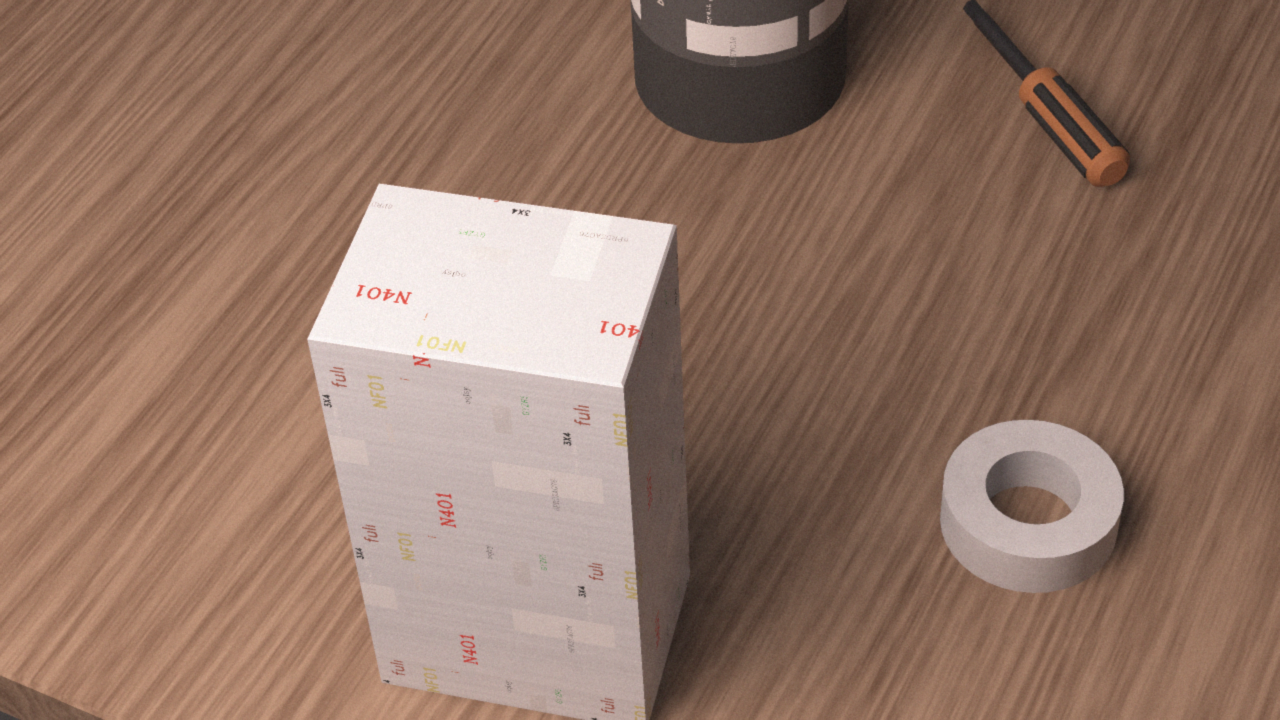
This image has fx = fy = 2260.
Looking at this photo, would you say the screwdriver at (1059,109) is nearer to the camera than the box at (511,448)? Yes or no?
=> no
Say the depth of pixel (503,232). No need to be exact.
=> 64 cm
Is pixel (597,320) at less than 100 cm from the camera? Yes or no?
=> yes
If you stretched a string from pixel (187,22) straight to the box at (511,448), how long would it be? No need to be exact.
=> 42 cm
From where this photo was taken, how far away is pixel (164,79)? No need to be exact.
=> 95 cm
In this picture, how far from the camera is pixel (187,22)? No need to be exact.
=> 98 cm
